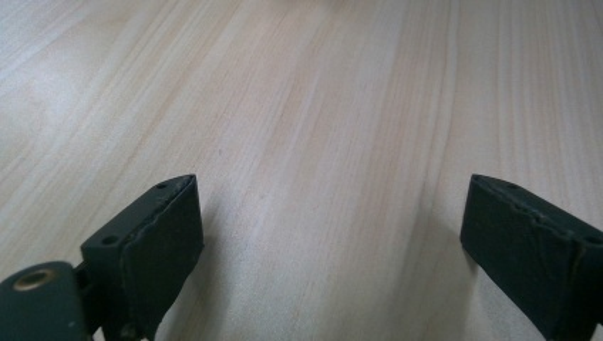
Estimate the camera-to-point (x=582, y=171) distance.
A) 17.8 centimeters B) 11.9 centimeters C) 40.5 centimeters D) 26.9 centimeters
B
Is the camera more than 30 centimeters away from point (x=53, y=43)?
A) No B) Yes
A
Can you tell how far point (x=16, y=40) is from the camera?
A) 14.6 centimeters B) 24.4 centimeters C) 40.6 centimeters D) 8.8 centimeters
A
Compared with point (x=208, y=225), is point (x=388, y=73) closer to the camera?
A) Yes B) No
B
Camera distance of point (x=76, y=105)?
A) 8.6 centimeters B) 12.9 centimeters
B
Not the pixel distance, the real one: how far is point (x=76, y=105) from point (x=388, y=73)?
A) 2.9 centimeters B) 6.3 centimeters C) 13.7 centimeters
C
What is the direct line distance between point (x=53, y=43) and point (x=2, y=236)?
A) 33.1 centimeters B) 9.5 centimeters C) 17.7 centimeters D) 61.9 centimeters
B
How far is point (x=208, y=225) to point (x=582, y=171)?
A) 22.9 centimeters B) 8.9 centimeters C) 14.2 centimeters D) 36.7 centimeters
C
